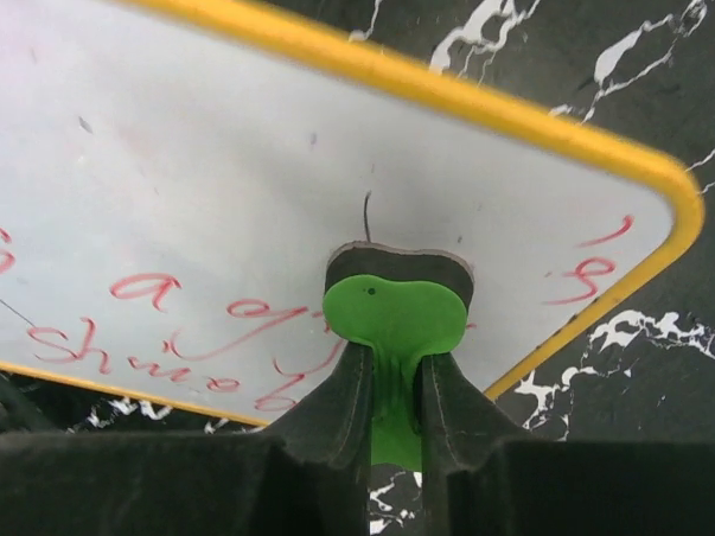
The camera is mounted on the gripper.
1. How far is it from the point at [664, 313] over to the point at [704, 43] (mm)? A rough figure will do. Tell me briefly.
Straight line: 122 millimeters.
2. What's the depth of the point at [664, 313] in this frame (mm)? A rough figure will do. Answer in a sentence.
The camera is 233 millimeters from the point at [664, 313].
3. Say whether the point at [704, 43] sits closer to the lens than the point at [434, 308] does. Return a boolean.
false
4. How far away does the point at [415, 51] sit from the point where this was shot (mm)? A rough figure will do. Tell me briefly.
Close to 232 millimeters.
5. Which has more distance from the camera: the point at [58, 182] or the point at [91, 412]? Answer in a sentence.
The point at [91, 412] is further.
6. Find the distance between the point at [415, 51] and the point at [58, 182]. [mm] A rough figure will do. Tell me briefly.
Straight line: 161 millimeters.
